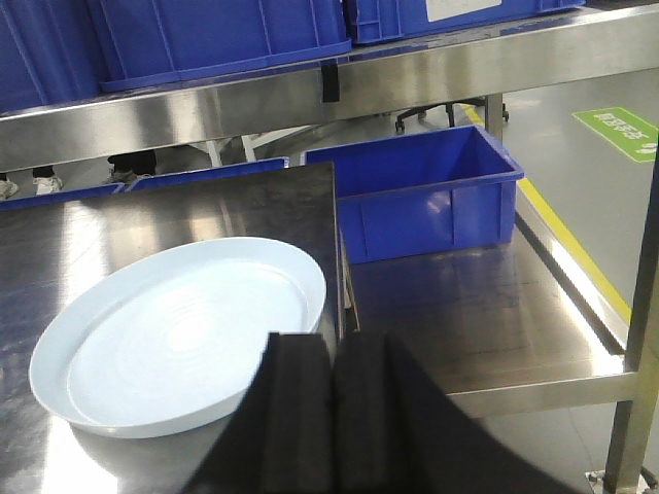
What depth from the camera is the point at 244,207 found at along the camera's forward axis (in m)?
0.514

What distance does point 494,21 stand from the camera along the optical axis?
716mm

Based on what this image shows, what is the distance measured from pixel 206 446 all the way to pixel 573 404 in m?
0.677

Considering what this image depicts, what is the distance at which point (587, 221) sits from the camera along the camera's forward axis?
1.942m

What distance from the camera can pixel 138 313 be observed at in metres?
0.364

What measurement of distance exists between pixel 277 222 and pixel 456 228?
0.713 m

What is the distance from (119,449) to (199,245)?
0.560 feet

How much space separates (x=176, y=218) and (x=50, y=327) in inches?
7.57

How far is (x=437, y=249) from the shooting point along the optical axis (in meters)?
1.137

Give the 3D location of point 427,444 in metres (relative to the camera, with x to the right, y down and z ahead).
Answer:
(0.014, 0.031, 0.076)

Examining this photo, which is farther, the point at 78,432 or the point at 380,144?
the point at 380,144

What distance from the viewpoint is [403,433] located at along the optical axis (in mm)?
84

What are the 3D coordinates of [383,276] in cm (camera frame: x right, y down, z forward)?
(11.0, 10.1, 110.7)

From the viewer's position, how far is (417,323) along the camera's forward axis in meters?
0.945

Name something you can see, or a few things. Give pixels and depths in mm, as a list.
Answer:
- shelf (310, 86): 548 mm

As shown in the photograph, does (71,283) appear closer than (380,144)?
Yes

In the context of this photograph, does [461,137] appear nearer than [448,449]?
No

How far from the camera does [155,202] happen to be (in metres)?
0.560
